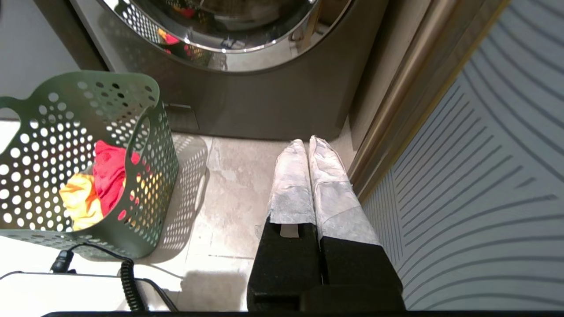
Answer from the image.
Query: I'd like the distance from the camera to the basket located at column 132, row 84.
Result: Looks like 66.8 cm.
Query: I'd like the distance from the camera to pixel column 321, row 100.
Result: Looks like 76.7 cm.
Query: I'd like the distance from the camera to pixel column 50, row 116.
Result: Looks like 63.7 cm.
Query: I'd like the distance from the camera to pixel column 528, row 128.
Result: Looks like 19.7 cm.
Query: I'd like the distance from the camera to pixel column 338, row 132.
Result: Looks like 90.1 cm.
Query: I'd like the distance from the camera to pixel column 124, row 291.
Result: Looks like 44.6 cm.
